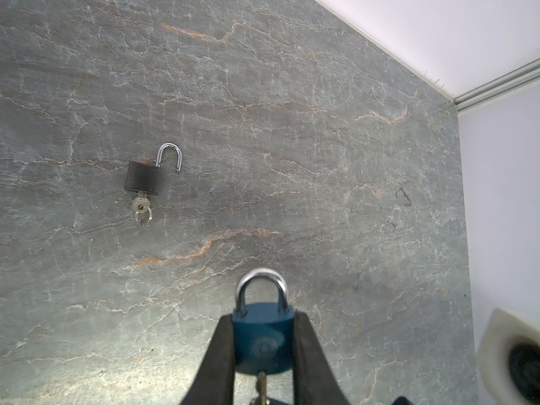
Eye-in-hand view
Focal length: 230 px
the small blue padlock span across = 23 millimeters
the small blue padlock camera depth = 85 millimeters
